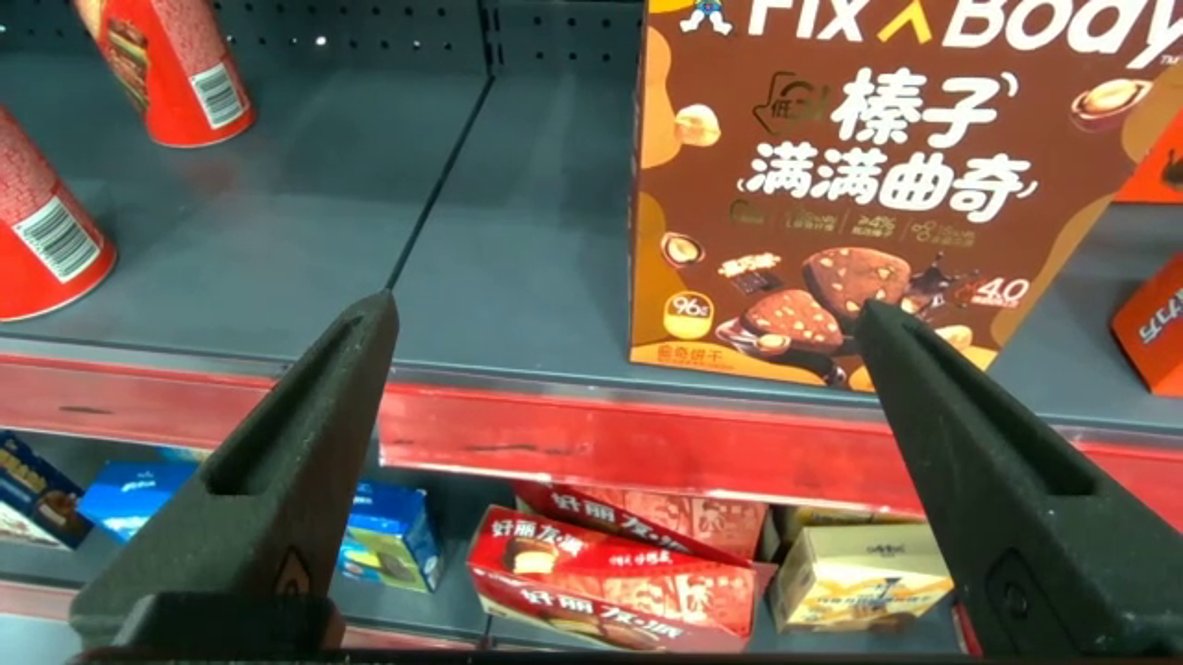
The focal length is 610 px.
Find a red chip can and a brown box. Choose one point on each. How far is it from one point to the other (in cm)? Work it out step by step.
Red chip can: at (158, 37), depth ≈ 34.8 cm
Brown box: at (893, 145), depth ≈ 16.8 cm
Gap in the image plane ≈ 35.6 cm
Depth gap = 34.8 - 16.8 = 18.0 cm
Distance = √(gap in the image plane² + depth gap²) = √(35.6² + 18.0²) = 39.9 cm
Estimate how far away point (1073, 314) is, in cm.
27.7
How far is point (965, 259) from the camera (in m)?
0.192
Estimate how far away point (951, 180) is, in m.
0.173
